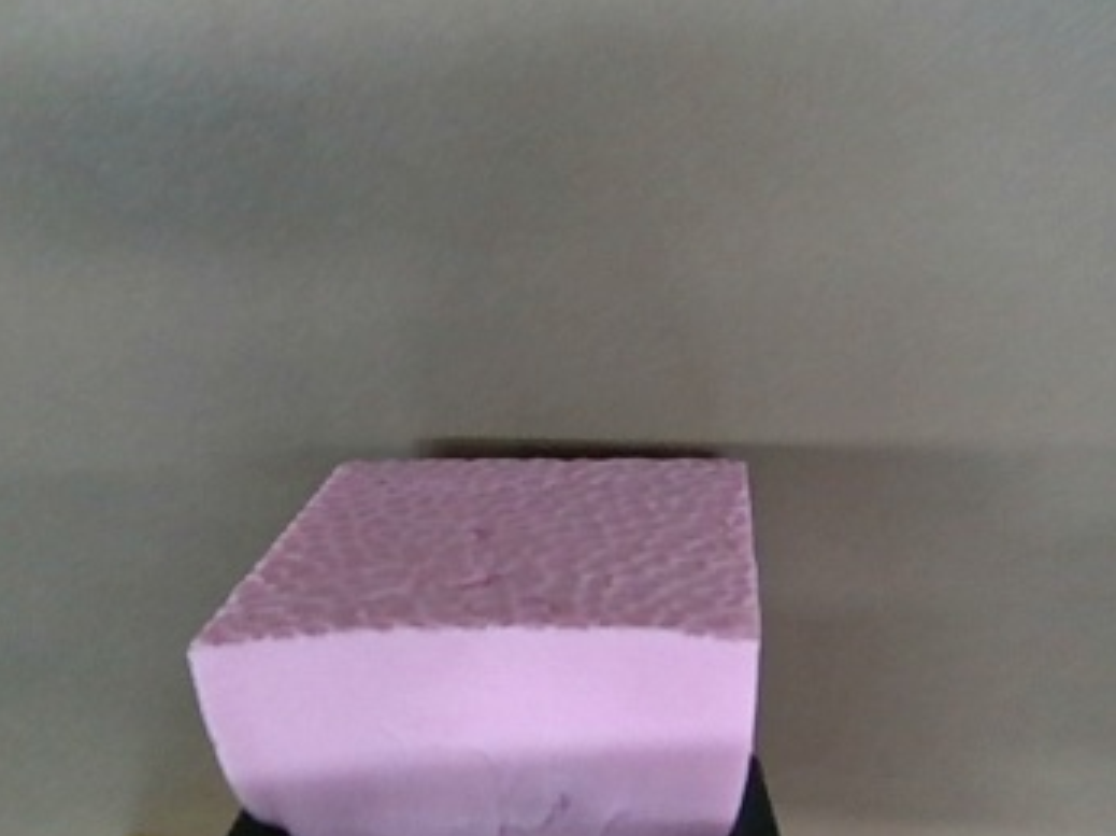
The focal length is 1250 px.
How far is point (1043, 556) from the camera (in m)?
0.184
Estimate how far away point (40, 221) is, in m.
0.198
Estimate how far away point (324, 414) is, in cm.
19.8
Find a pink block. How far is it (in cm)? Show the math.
Pixel: (482, 676)
Edges: (240, 795), (737, 795)
Span in pixels = 737 - 240 = 497 px
True span ~ 5.2 cm
Depth = focal length * true span / span in pixels = 1250 * 5.2 / 497 = 13.1 cm
